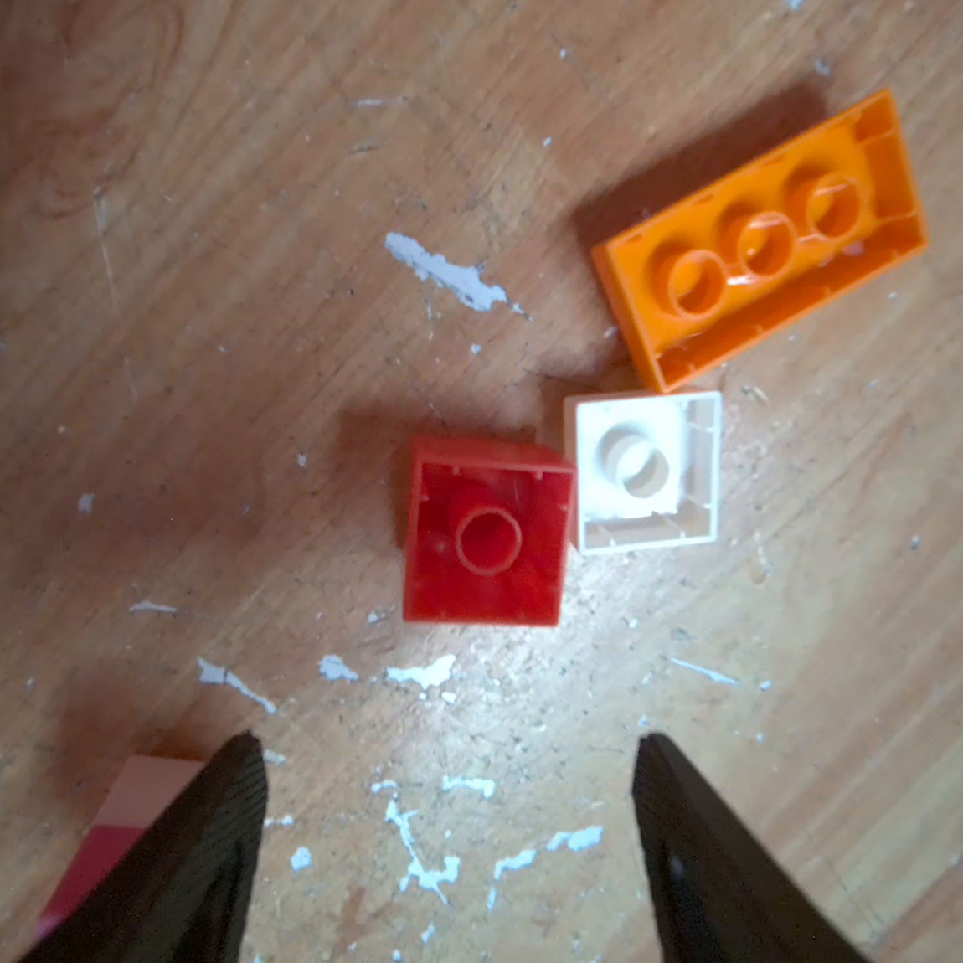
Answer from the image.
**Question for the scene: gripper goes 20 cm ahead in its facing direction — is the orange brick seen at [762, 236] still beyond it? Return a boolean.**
false

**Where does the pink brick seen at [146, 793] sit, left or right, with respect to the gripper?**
left

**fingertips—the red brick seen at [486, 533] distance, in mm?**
about 39 mm

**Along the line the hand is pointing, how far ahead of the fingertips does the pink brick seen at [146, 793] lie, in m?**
about 0.017 m

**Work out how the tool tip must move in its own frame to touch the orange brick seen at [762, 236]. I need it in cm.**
right: 6.7 cm, up: 7.1 cm, forward: 6.4 cm

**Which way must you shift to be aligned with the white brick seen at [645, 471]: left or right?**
right

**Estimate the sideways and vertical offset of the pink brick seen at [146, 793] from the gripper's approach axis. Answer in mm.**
left: 67 mm, down: 34 mm

